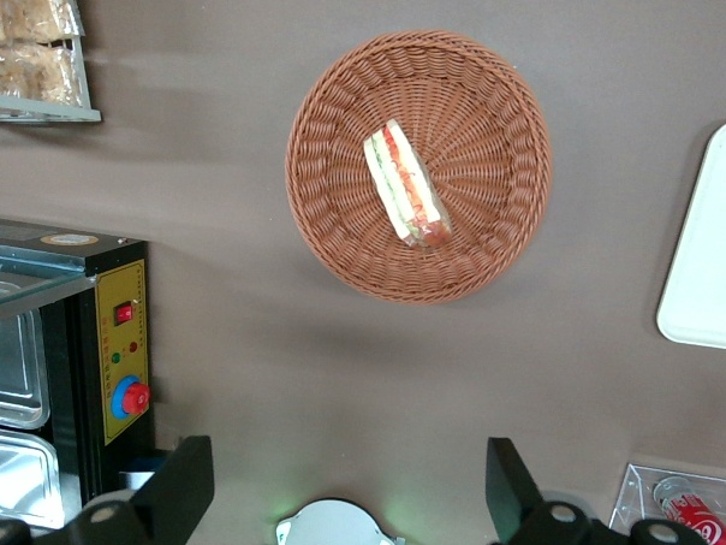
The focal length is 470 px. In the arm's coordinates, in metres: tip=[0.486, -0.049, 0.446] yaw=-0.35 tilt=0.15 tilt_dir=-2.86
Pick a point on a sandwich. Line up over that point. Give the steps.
Sandwich: pixel (417, 215)
Spot straight below the gripper: (418, 249)
Gap right in the picture: about 0.004 m
Gap up in the picture: about 0.050 m
Picture right, in the arm's axes = (cos(yaw), sin(yaw)) = (cos(-0.35), sin(-0.35)) = (0.939, -0.343)
Picture up, in the arm's axes = (-sin(yaw), cos(yaw)) = (0.343, 0.939)
Move = gap right * picture right + gap up * picture up = 0.004 * (0.939, -0.343) + 0.050 * (0.343, 0.939) = (0.021, 0.046) m
Target = tip + move = (0.486, -0.049) + (0.021, 0.046) = (0.507, -0.003) m
Distance to move = sqrt(0.021^2 + 0.046^2) = 0.051 m
Lined up before the move (within 0.02 m)? 0.051 >= 0.02, so no
